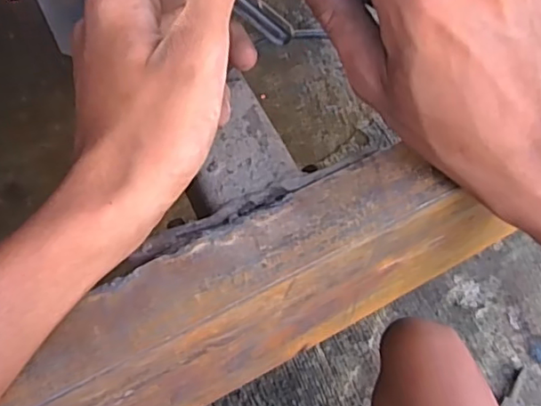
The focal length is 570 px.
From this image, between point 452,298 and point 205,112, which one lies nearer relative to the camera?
point 205,112

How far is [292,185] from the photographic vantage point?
0.921 feet

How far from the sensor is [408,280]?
38.7 centimetres

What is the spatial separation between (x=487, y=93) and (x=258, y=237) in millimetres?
113

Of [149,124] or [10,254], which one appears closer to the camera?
[10,254]

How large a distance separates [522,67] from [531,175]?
0.047 metres

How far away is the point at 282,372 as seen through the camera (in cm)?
93.4

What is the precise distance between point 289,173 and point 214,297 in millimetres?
77

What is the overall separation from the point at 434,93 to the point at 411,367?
0.481 meters

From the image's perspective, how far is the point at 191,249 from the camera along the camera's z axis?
256 millimetres

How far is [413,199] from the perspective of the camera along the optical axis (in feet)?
0.896

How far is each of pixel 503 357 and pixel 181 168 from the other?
0.910 meters

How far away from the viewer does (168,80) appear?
0.218 metres

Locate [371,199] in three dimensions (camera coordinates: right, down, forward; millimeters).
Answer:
(47, -1, 272)

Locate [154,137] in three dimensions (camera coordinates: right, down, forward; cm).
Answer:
(-4.5, -2.4, 21.6)

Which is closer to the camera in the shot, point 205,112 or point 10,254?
point 10,254

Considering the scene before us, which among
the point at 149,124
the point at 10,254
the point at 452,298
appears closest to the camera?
the point at 10,254

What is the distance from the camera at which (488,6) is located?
226 millimetres

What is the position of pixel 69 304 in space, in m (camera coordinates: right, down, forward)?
(-0.077, 0.039, 0.210)

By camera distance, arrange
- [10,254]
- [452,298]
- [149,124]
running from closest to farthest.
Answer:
[10,254] → [149,124] → [452,298]

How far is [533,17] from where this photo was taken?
0.782ft

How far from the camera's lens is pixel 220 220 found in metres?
0.272

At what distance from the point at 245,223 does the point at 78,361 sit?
0.095m
